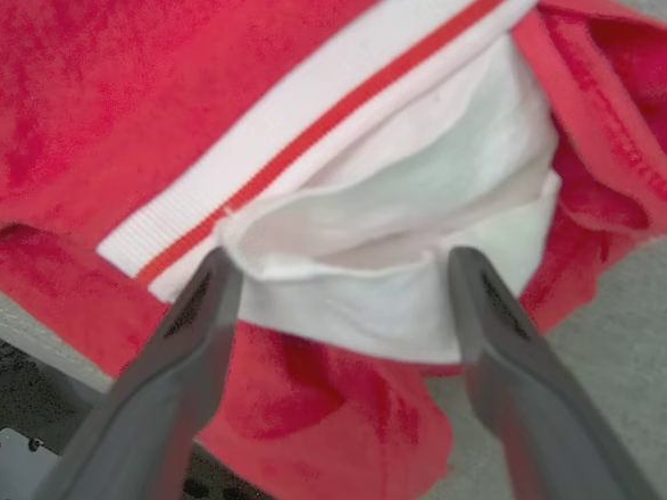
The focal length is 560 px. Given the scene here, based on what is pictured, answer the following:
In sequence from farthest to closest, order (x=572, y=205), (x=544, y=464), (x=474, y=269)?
(x=572, y=205) > (x=474, y=269) > (x=544, y=464)

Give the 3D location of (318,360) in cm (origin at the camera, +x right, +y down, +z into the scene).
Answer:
(-0.3, 2.5, 12.9)

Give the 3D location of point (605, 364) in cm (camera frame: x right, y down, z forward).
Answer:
(6.8, 2.9, 13.8)

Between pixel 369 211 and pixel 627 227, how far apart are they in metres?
0.055

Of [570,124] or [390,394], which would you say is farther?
[390,394]

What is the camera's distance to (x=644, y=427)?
13.8 centimetres

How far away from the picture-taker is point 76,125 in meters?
0.129

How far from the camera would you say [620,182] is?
10.5cm

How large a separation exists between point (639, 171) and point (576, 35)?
0.028 m

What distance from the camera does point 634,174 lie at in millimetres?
104

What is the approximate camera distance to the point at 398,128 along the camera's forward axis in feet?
0.332

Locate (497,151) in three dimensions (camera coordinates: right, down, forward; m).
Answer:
(0.031, -0.019, 0.105)

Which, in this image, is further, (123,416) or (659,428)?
(659,428)

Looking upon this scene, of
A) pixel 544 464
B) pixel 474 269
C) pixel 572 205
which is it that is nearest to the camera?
pixel 544 464

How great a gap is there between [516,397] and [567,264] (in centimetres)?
6.4

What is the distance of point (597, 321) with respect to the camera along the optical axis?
0.450ft

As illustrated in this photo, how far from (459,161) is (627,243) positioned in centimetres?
5.3

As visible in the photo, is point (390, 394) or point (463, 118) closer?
point (463, 118)

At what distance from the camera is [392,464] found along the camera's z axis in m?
0.132

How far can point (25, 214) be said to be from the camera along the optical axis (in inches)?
5.13

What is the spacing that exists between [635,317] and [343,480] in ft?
0.268

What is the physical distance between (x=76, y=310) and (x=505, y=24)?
0.426ft

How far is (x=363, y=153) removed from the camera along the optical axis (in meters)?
0.102
